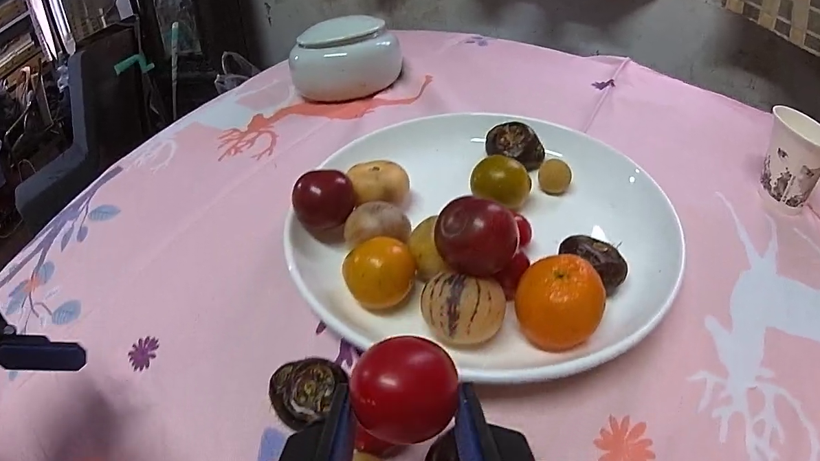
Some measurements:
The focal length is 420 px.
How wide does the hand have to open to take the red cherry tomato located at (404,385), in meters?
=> 0.029 meters
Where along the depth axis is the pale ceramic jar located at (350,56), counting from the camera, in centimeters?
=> 41.9 centimeters
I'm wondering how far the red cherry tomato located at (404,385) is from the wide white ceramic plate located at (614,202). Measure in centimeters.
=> 25.3 centimeters
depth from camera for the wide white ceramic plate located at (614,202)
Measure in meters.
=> 0.285 meters
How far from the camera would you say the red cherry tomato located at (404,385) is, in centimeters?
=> 10.5 centimeters
